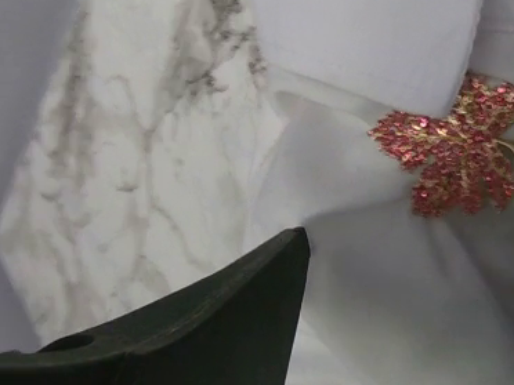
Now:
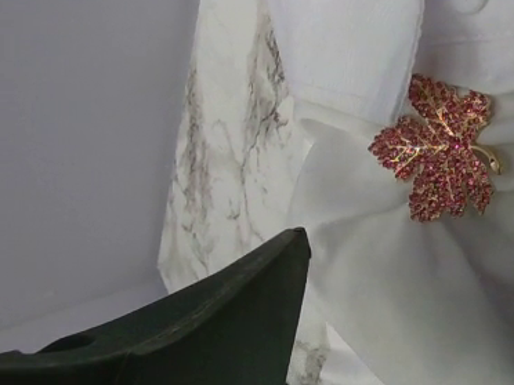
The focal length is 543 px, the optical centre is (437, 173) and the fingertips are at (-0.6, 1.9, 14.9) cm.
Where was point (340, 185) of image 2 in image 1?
[325, 171]
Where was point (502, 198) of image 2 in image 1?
out of view
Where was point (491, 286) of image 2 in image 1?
[498, 286]
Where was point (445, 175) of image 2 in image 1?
[461, 169]
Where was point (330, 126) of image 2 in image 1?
[318, 103]
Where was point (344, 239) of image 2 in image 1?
[327, 230]
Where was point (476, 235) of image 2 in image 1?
[477, 232]
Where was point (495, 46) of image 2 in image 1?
out of view
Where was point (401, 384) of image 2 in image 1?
out of view
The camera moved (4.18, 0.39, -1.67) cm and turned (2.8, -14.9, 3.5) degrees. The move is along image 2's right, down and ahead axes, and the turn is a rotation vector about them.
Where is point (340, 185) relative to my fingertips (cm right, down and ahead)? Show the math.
In image 1: (325, 171)
Lens distortion: small
Corrected for the turn = (325, 171) rotated by (-2.8, 14.9, -3.5) degrees = (469, 200)
Shift in x = 469 − 340 = 129 px
Pixels from centre = 469 − 437 = 32 px
Depth = (focal length × move right − pixels from centre × move ahead) / shift = (543 × 4.18 − 32 × (-1.67)) / 129 = (2269.74 − (-53.44)) / 129 = 2323.18 / 129 = 18.0 cm
Right of the camera = (x − centre x) × depth / focal length = (340 − 437) × 18.0 / 543 = -3.2 cm
Down from the camera = (y − centre y) × depth / focal length = (185 − 173) × 18.0 / 543 = 0.4 cm
Offset = (right, down, depth) − fingertips = (-3.2, 0.4, 18.0) − (-0.6, 1.9, 14.9) = (-2.6, -1.5, 3.1) cm
Between the fingers? no
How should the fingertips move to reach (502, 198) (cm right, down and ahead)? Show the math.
In image 1: out of view, so can't triangulate
Estimated depth ≈ 15.5 cm
Right of the camera = (x − centre x) × depth / focal length = (502 − 437) × 15.5 / 543 = 1.9 cm
Down from the camera = (y − centre y) × depth / focal length = (198 − 173) × 15.5 / 543 = 0.7 cm
Offset = (right, down, depth) − fingertips = (1.9, 0.7, 15.5) − (-0.6, 1.9, 14.9) = (2.5, -1.2, 0.6) cm
Between the fingers? maybe
